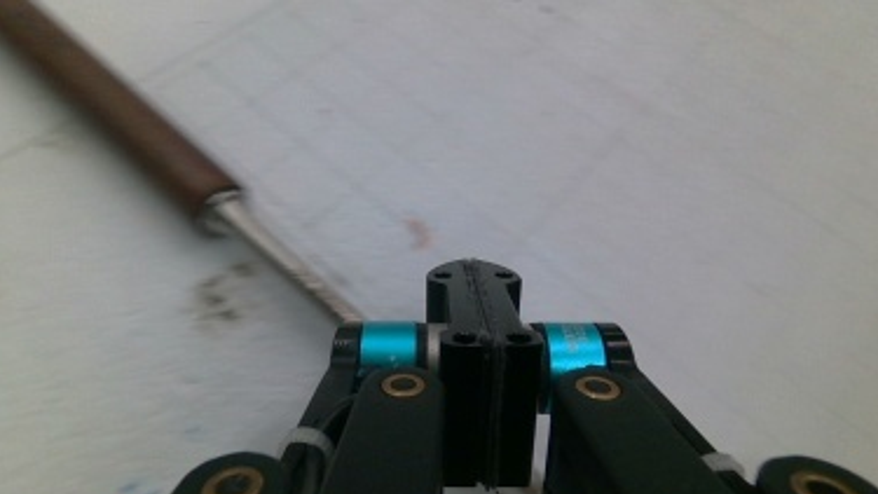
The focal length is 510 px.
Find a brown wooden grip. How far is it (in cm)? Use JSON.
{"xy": [172, 158], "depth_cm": 13.6}
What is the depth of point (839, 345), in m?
0.15
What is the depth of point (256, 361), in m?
0.12
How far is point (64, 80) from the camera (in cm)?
14.7
